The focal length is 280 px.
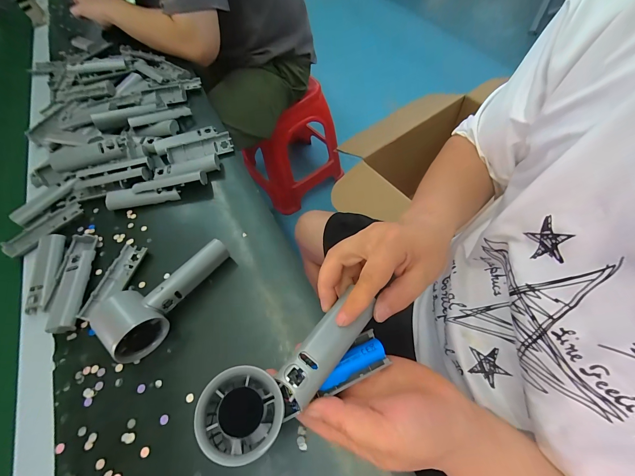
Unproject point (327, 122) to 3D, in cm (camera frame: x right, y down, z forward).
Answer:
(4.2, -49.3, 120.1)

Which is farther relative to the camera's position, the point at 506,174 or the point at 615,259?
the point at 506,174

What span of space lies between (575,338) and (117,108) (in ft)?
2.358

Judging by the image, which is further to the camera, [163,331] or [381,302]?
[163,331]

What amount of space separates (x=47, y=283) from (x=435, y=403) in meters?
0.467

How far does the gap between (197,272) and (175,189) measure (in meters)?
0.169

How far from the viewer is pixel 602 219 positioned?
20.6 centimetres

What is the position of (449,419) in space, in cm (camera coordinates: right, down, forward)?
(9.3, 12.9, 20.0)

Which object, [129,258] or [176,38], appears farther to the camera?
[176,38]

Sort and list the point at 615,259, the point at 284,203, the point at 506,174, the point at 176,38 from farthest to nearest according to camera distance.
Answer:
the point at 284,203, the point at 176,38, the point at 506,174, the point at 615,259

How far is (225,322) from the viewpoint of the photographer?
339 mm

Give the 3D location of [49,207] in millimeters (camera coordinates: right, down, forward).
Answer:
(-425, -49, 448)

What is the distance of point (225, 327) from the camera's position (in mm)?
336

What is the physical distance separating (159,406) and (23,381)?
17.1cm

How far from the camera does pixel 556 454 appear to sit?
8.30 inches

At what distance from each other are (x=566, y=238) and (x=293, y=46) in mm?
868

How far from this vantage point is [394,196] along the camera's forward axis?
100.2 centimetres

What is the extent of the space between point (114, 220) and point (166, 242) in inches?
3.89

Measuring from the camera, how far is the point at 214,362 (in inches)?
12.31

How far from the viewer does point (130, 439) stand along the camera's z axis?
0.918 ft

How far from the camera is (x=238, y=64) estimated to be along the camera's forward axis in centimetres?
87.3

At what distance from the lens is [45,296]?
14.11 inches

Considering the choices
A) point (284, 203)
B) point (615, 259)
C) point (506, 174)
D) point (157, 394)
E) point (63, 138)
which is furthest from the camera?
point (284, 203)
